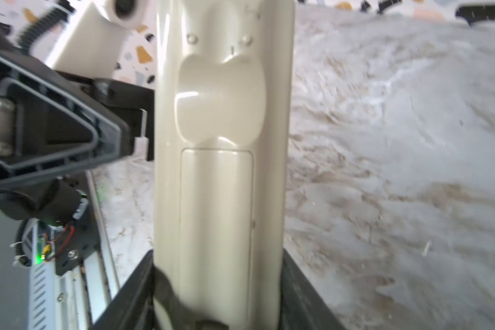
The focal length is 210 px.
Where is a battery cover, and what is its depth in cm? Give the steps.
Position in the image: (216, 213)
Edge pixels: (180, 235), (250, 237)
Apparent span = √((250 - 180)² + (237 - 235)²) = 70 px
True span ≈ 2.2 cm
Depth = focal length × true span / apparent span = 210 × 2.2 / 70 = 6.6 cm
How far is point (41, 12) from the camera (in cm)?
47.4
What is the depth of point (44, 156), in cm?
10.4
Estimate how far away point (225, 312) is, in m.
0.07
